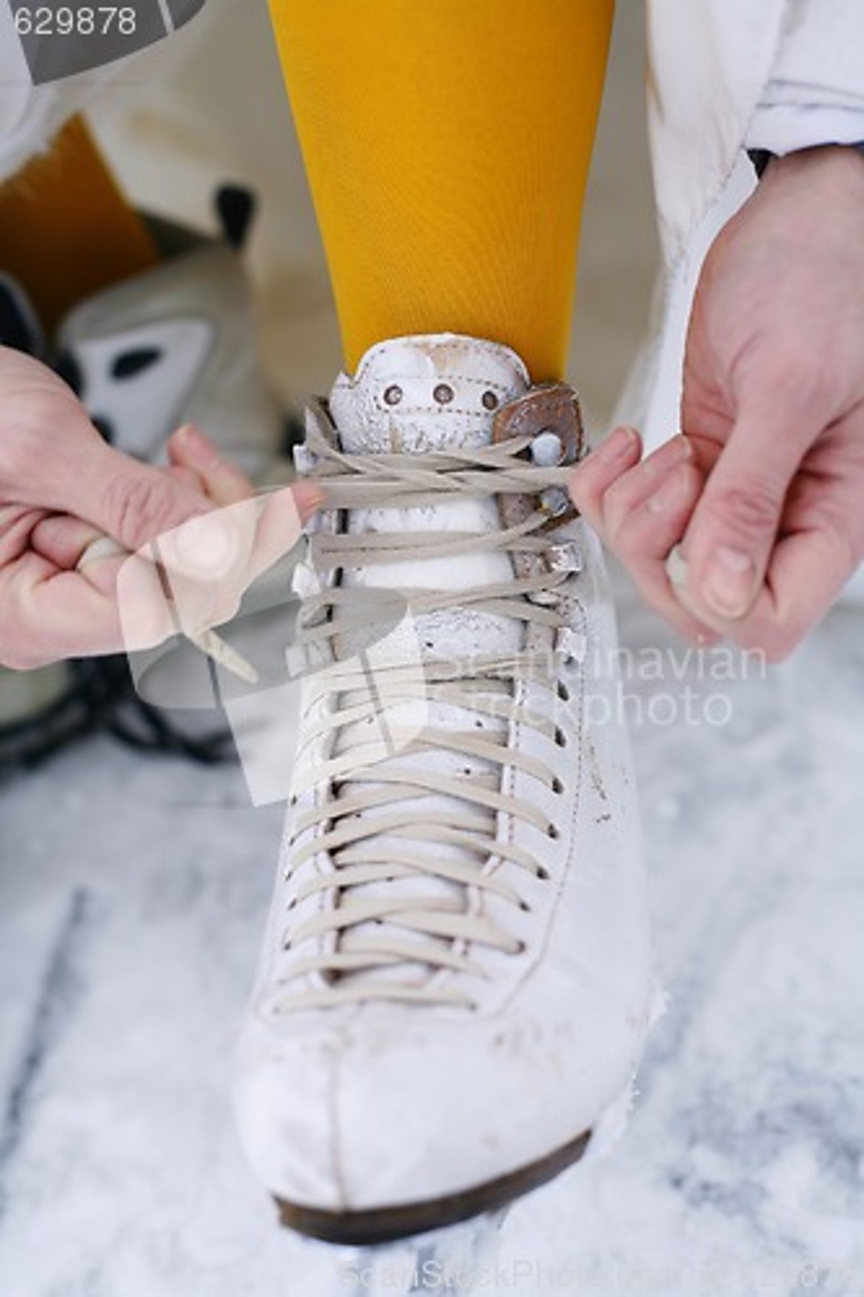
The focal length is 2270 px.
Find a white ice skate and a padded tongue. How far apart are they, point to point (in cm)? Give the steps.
White ice skate: pixel (447, 818), depth ≈ 60.9 cm
Padded tongue: pixel (424, 424), depth ≈ 64.6 cm
Gap in the image plane ≈ 11.0 cm
Depth gap = 64.6 − 60.9 = 3.7 cm
Distance = √(gap in the image plane² + depth gap²) = √(11.0² + 3.7²) = 11.6 cm
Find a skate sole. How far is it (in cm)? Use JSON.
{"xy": [429, 1207], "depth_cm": 54.5}
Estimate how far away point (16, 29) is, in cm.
69.7
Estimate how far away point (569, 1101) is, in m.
0.565
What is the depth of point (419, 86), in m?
0.634
